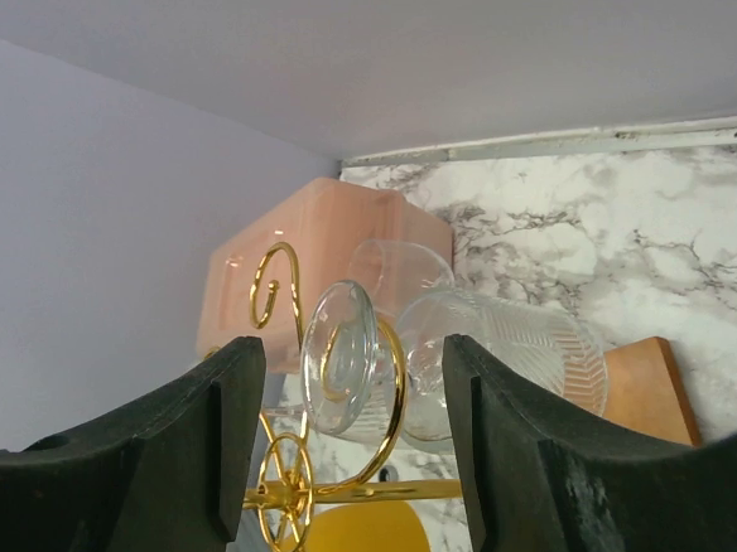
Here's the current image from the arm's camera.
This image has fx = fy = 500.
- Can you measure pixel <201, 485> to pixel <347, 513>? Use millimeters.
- Around 301 millimeters, point to point.
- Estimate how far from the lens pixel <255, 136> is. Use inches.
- Close to 38.4 inches.
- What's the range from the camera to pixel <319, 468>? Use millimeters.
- I'd say 832 millimeters.
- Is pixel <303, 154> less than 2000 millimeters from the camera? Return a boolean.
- True
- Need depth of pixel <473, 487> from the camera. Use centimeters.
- 10.3 centimeters.
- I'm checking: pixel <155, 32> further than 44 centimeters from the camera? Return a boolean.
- True
